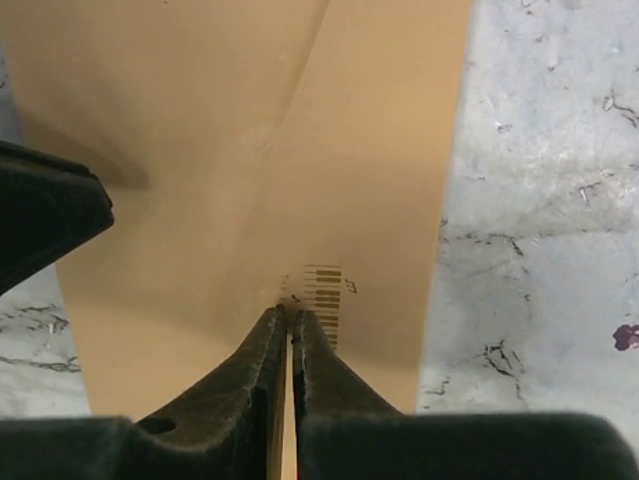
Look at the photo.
The spot at (552, 303) appears at a camera distance of 14 cm.
As for the spot at (458, 56) and the spot at (413, 289), the farther away is the spot at (413, 289).
Straight-line distance, the spot at (413, 289) to the spot at (535, 294): 3 cm.
Taking the spot at (211, 3) as the reference, the spot at (165, 346) is farther away by 5 cm.
The estimated depth of the spot at (404, 10) from the camera is 12 cm.
